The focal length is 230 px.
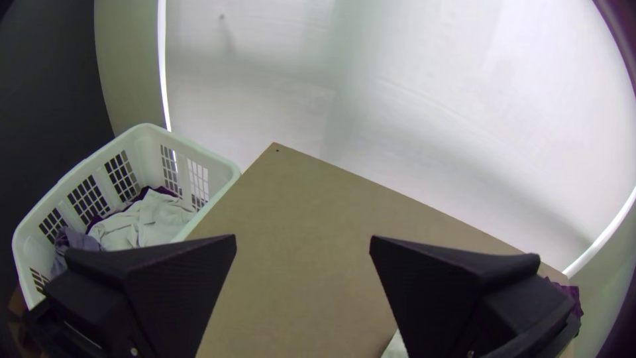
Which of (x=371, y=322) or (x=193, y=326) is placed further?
(x=371, y=322)

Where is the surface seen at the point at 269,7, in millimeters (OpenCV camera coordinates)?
(-68, -362, 366)

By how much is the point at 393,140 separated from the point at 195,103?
0.547 m

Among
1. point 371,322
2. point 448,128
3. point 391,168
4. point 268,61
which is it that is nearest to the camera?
point 371,322

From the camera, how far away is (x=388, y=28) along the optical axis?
0.330m

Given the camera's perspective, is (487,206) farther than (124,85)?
No

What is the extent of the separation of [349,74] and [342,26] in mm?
101

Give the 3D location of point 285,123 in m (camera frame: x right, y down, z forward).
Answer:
(-0.039, -0.145, 0.543)

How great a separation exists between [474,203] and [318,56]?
1.741 ft

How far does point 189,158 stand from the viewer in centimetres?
51.3

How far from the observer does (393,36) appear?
337 mm

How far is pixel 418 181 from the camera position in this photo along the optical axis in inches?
20.16

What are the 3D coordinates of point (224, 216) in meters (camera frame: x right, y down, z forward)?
(-0.130, 0.056, 0.368)

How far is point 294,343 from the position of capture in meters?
0.243

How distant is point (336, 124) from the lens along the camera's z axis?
50.1 cm

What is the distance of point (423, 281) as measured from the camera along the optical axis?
0.206ft

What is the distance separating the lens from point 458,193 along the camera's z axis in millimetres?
488

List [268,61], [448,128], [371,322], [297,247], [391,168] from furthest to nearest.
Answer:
1. [391,168]
2. [268,61]
3. [448,128]
4. [297,247]
5. [371,322]

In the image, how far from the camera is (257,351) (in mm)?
227

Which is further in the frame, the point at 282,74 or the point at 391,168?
the point at 391,168

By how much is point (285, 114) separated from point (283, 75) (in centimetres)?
9.5

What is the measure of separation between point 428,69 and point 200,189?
1.962 feet

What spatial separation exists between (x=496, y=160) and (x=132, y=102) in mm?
1205
